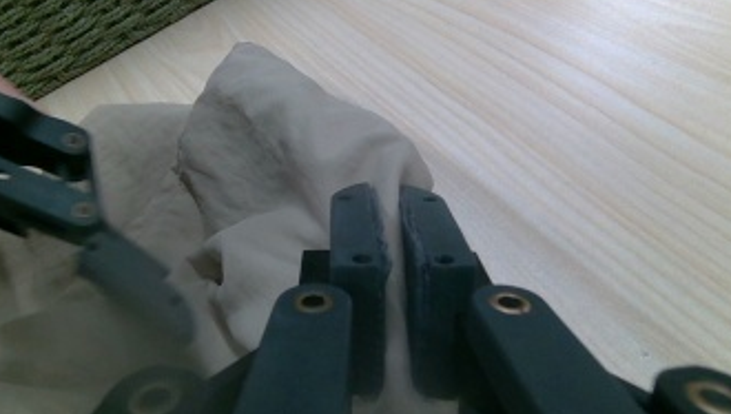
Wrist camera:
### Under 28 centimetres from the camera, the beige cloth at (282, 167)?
Yes.

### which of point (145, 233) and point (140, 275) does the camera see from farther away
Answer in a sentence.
Of point (145, 233) and point (140, 275), the more distant from the viewpoint is point (145, 233).

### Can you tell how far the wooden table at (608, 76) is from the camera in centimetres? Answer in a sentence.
The wooden table at (608, 76) lies at roughly 22.3 centimetres from the camera.

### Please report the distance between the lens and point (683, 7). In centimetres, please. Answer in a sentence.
The photo places point (683, 7) at a depth of 24.0 centimetres.

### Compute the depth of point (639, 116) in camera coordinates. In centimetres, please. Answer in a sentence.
The camera sees point (639, 116) at a depth of 20.7 centimetres.

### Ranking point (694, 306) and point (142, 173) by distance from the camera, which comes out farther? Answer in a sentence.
Between point (694, 306) and point (142, 173), the greater distance from the camera belongs to point (142, 173).

